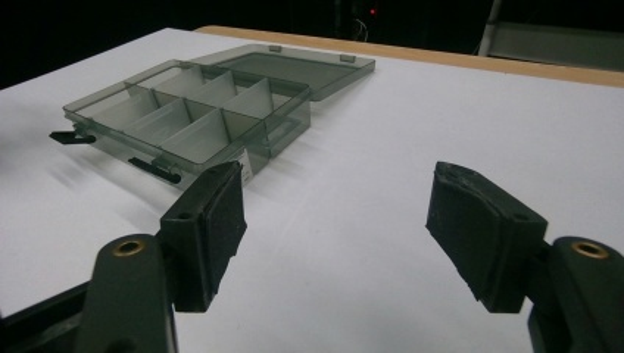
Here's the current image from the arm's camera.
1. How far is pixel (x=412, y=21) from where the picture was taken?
Pixel (x=412, y=21) sits about 1.54 m away.
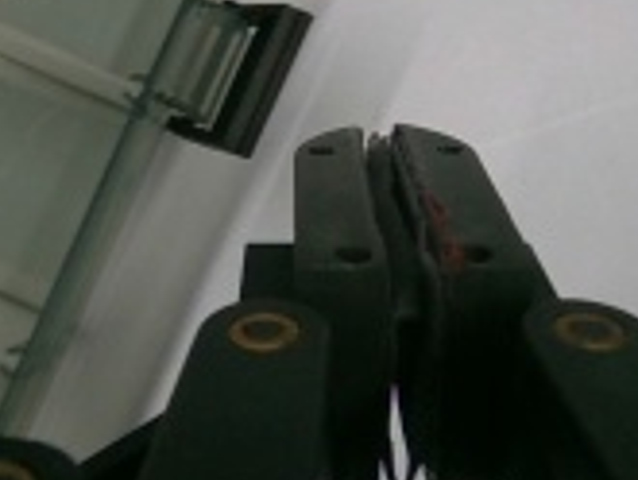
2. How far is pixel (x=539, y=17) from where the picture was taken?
Pixel (x=539, y=17) sits about 0.18 m away.
